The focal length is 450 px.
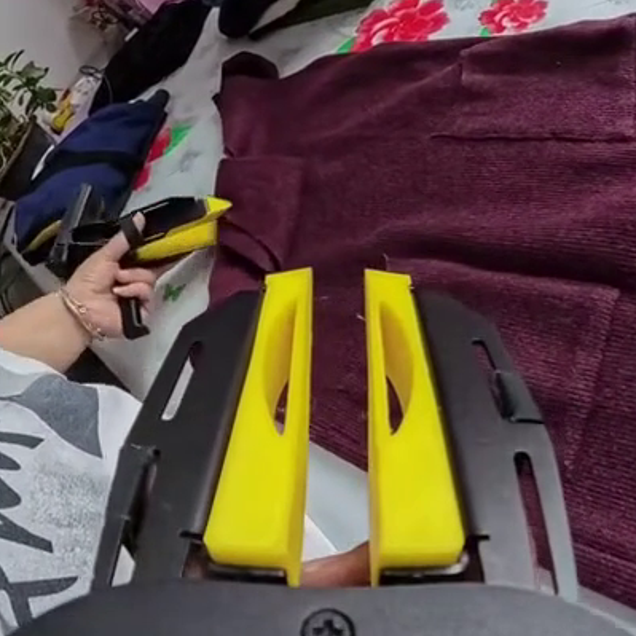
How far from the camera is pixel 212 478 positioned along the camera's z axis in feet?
0.234

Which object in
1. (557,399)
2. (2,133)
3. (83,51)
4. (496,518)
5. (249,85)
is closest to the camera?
(496,518)

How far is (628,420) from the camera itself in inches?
11.38

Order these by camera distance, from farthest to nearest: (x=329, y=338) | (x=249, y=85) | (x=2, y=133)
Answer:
(x=2, y=133) > (x=249, y=85) > (x=329, y=338)

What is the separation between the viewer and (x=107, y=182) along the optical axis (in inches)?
32.17

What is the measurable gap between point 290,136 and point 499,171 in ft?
1.072

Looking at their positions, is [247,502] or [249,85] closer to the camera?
[247,502]

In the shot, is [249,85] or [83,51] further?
[83,51]

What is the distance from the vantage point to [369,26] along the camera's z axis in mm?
646

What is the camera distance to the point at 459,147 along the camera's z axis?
0.450 meters

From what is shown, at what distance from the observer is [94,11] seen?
49.96 inches

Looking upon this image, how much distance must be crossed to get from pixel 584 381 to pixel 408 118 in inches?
14.11

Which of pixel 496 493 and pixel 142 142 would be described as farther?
pixel 142 142

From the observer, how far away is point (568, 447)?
0.306m

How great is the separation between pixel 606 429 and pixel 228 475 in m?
0.329

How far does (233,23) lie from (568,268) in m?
0.854

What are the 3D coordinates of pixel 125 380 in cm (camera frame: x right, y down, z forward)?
(-30.7, 10.2, 67.6)

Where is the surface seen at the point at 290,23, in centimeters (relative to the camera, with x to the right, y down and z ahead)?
(-5.2, -60.1, 79.8)

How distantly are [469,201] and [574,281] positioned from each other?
5.27 inches

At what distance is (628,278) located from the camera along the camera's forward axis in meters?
0.312

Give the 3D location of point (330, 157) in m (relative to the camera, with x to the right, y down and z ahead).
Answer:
(0.017, -0.207, 0.558)

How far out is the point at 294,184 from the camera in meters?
0.574

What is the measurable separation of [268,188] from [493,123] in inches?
11.89
